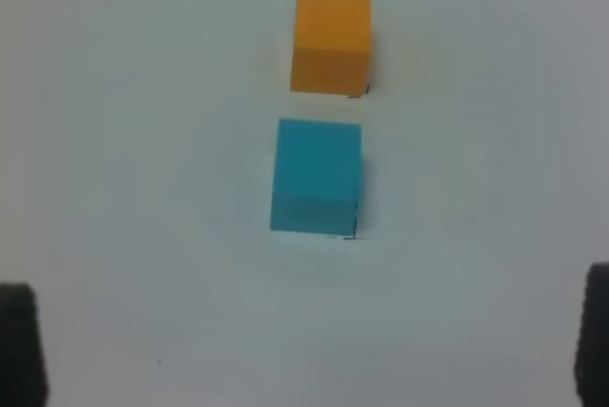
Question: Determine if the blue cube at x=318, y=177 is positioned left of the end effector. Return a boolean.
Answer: false

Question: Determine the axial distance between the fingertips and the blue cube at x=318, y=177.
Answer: approx. 22.6 centimeters

